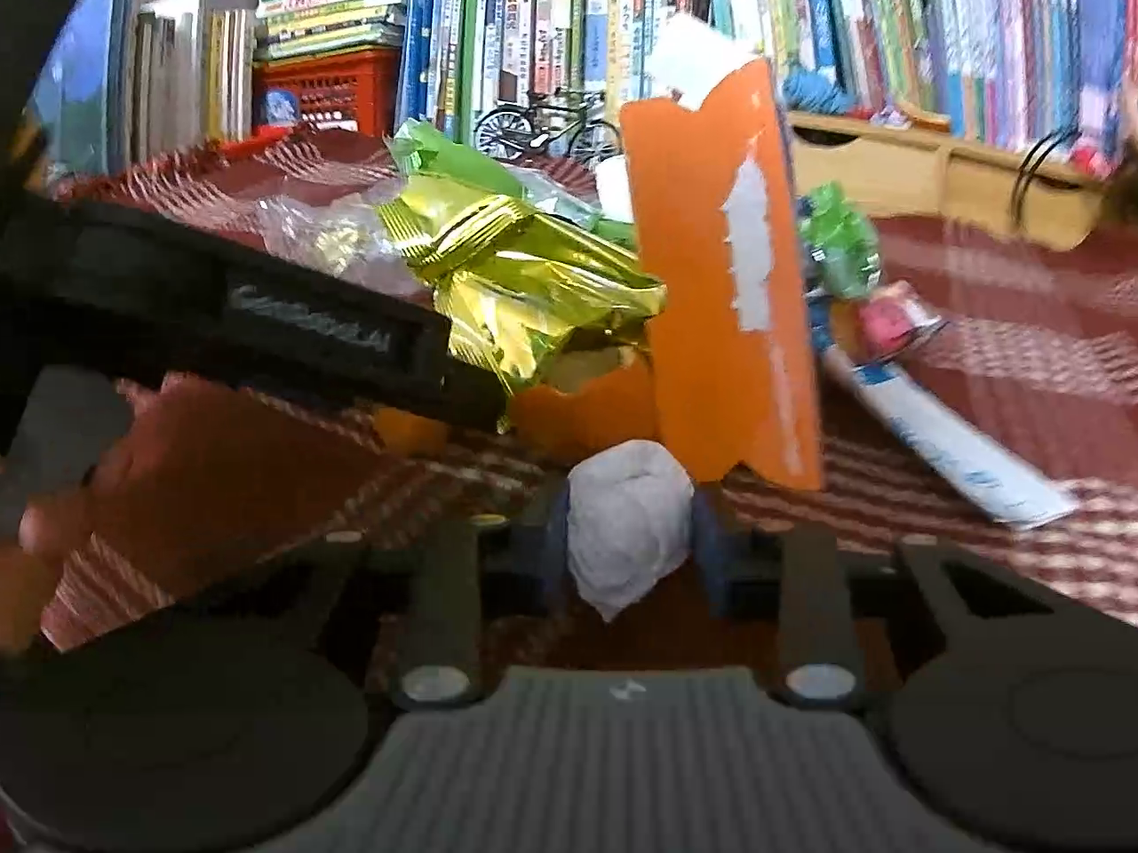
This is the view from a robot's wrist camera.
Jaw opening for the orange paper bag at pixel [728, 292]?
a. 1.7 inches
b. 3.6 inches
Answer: a
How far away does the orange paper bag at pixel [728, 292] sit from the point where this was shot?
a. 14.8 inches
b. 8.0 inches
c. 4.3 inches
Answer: b
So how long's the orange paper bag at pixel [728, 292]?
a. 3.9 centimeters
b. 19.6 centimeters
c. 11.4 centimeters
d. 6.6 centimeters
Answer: c
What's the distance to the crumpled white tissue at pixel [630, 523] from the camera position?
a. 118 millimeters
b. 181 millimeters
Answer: a
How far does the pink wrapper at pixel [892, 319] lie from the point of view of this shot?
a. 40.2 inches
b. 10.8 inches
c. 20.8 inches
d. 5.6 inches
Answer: b
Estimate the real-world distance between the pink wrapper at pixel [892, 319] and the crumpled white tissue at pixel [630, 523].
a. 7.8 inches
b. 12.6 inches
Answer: a
